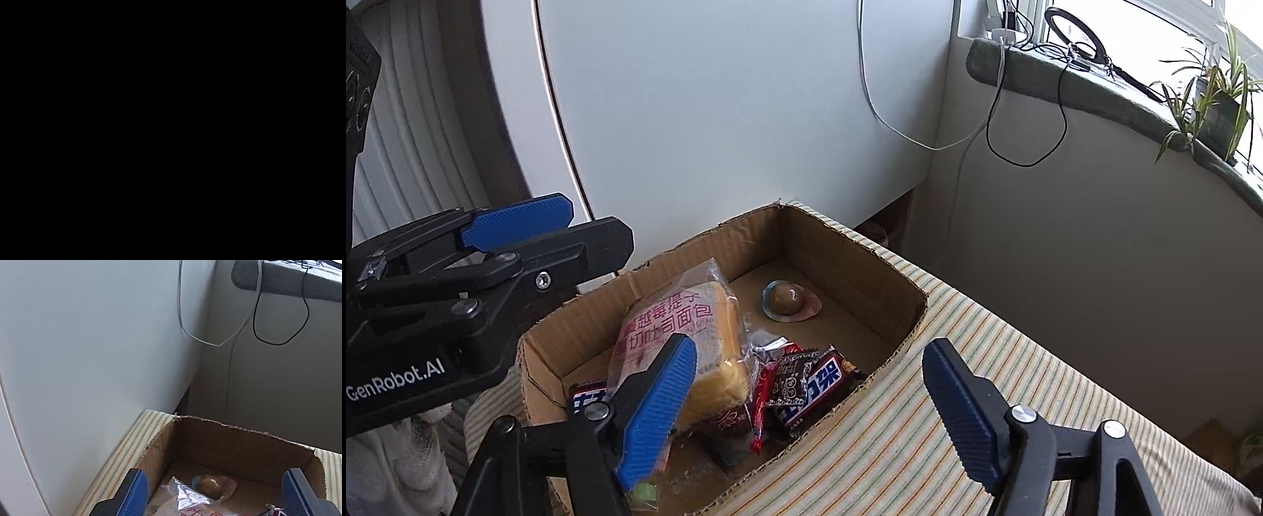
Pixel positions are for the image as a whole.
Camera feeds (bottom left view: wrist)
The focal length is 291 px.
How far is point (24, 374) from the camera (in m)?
0.16
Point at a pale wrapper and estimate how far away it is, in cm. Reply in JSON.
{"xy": [214, 487], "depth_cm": 30.4}
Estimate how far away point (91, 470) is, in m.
0.29
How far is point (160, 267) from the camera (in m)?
0.35
